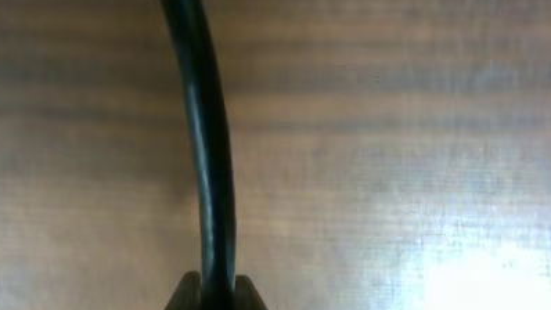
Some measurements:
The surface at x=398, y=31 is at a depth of 10.9 cm.
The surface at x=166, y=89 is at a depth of 11.3 cm.
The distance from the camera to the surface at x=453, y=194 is 12.0 cm.
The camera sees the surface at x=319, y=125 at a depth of 11.6 cm.
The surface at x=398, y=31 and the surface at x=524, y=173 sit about 4.7 cm from each other.
